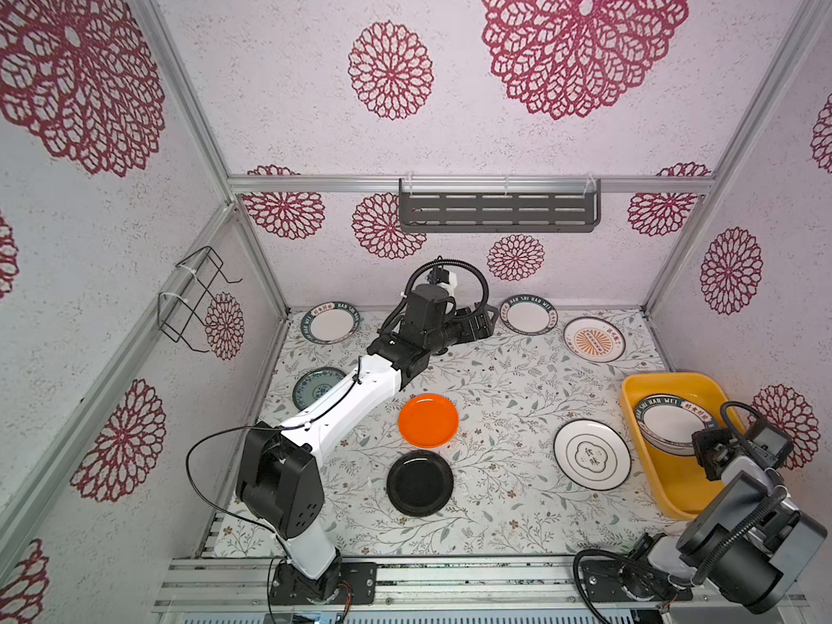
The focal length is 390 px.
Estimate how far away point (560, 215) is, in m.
0.953
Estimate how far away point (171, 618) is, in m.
0.721
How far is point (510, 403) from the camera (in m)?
1.025
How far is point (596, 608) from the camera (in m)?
0.724
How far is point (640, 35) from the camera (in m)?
0.747
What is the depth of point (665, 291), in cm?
120.6
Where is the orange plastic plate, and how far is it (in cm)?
(427, 420), 98.9 cm
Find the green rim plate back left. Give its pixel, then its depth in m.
(324, 323), 1.206 m
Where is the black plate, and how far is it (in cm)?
(420, 483), 87.6 cm
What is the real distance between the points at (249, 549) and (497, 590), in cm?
51.0
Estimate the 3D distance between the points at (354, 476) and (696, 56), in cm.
114.0
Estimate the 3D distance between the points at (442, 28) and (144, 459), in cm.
98.3
